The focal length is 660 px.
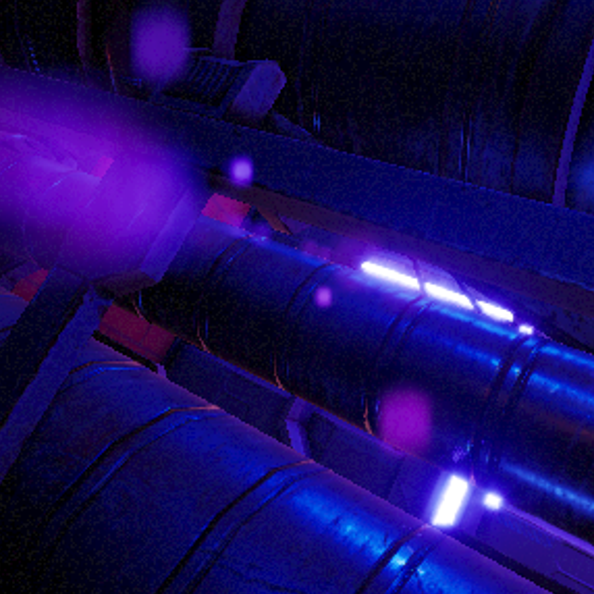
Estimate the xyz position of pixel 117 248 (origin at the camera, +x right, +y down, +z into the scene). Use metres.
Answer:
(-0.62, -0.18, 2.26)

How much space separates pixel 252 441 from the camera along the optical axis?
2.59 m

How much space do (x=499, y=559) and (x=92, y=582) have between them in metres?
1.99

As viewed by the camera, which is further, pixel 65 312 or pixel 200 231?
pixel 200 231

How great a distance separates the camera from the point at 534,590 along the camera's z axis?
2.15 meters

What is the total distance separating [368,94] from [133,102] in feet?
3.15

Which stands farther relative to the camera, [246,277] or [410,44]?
[246,277]

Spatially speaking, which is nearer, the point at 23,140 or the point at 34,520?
the point at 34,520

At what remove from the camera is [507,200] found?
5.82 ft

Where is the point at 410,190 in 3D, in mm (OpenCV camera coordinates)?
(323, -315, 1898)

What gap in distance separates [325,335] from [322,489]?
2.55 ft

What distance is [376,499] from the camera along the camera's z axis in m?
2.45

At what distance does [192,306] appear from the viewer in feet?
11.0

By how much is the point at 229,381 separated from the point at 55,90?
7886mm

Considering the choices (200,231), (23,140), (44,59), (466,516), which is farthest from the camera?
(466,516)

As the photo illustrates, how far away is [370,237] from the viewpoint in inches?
80.2

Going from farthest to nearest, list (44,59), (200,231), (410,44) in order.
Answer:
1. (44,59)
2. (200,231)
3. (410,44)

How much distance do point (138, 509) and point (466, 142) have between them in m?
1.79

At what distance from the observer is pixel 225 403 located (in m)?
10.2

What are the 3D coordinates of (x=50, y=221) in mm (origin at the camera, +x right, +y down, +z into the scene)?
(-1473, -467, 3917)

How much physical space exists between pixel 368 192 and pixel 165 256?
2.54 ft

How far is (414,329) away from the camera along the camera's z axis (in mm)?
2827

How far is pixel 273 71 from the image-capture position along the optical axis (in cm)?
243
